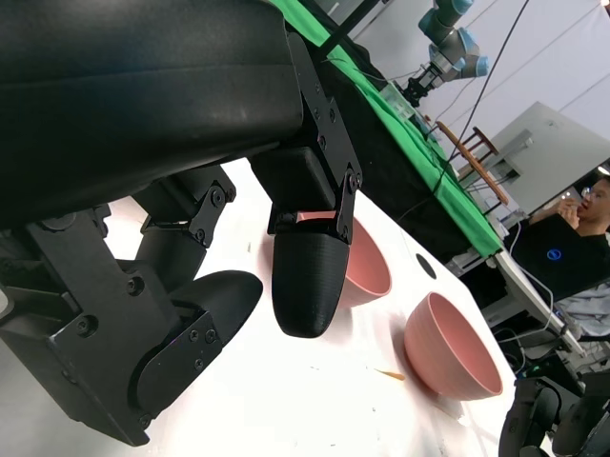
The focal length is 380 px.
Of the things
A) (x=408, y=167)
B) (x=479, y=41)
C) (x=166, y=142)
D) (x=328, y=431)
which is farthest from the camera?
(x=479, y=41)

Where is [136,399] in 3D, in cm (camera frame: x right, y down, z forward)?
(-3.8, 3.8, 8.3)

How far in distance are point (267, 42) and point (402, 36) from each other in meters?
2.178

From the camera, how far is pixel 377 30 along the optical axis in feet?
6.439

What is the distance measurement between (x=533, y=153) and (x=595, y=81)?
1077 millimetres

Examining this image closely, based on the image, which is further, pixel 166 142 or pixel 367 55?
pixel 367 55

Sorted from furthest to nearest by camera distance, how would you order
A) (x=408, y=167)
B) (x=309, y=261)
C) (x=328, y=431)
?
(x=408, y=167), (x=328, y=431), (x=309, y=261)

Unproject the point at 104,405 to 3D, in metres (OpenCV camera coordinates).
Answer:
(-0.042, 0.036, 0.077)

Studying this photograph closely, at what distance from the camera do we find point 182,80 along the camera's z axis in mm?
65

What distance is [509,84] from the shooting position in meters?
2.186

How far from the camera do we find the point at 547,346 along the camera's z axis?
152.1 centimetres

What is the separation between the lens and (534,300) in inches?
54.57

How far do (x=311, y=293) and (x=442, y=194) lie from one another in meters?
1.027

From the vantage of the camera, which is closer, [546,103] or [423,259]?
[423,259]

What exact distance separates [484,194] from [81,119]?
1.781 meters

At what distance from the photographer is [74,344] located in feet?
0.235

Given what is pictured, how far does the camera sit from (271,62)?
0.277 feet

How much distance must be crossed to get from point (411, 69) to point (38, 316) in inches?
88.51

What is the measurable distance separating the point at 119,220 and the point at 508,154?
178.4cm

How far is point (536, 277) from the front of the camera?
63.94 inches

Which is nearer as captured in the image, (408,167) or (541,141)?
(408,167)

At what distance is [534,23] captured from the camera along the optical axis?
6.603 feet

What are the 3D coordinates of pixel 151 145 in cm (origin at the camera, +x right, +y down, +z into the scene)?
(-2.7, -1.4, 6.3)
